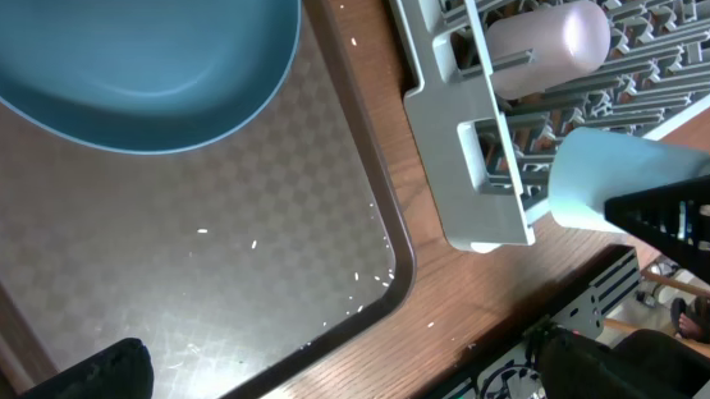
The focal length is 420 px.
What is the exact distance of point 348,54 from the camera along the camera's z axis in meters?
0.36

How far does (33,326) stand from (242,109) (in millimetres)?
200

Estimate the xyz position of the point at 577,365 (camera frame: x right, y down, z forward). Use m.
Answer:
(0.045, 0.033, 0.083)

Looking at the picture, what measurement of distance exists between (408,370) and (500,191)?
204 millimetres

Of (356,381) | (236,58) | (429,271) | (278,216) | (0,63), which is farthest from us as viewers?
(429,271)

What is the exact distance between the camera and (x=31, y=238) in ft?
0.86

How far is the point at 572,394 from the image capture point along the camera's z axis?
0.09 m

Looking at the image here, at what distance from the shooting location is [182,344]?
309mm

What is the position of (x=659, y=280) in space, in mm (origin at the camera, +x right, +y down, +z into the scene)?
(1494, 399, 2052)

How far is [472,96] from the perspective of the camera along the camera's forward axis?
1.060 ft

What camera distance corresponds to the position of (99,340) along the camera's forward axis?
28.3cm

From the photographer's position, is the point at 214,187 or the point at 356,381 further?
the point at 356,381

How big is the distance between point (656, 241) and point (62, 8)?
1.325 feet

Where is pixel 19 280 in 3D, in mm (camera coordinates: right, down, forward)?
(-218, 53, 260)

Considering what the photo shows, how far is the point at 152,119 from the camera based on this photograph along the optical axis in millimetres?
283

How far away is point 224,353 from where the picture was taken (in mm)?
324

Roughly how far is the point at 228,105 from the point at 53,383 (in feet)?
0.80

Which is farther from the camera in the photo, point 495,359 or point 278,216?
point 495,359

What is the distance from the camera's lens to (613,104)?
509 millimetres

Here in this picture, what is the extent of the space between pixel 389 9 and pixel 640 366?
0.38 metres

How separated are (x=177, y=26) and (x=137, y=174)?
109 millimetres

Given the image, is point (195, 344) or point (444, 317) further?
point (444, 317)

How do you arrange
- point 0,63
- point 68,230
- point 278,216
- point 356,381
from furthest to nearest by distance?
point 356,381
point 278,216
point 68,230
point 0,63
